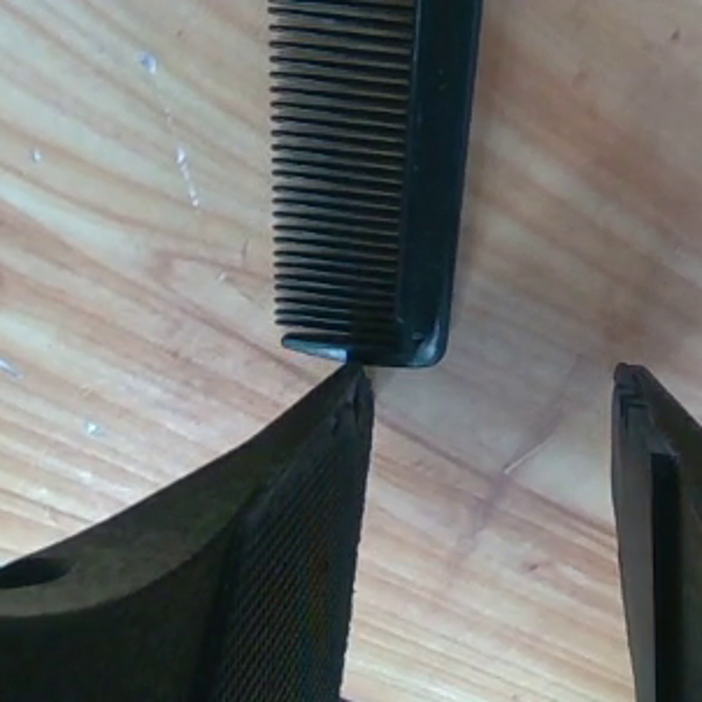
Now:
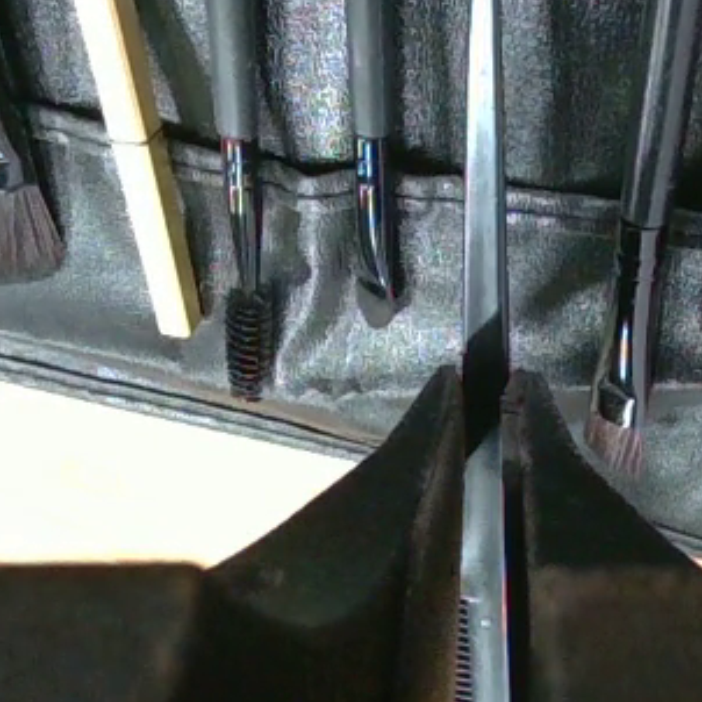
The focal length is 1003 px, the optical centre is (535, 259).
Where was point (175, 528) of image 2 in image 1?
out of view
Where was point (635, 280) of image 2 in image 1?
moved
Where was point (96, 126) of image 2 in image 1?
out of view
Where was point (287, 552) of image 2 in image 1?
on the gripper
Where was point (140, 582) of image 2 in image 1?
on the gripper
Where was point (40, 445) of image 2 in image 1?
out of view
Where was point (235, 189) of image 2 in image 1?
out of view
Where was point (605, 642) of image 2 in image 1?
on the gripper
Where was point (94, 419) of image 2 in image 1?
out of view
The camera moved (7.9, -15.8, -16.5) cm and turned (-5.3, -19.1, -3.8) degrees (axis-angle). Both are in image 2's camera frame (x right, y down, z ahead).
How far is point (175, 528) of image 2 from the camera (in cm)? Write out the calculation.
Match in image 1: out of view, so can't triangulate
Estimated depth ≈ 25.2 cm
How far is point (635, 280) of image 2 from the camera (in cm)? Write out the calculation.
Match in image 1: it moved, so can't triangulate
Estimated depth ≈ 14.8 cm
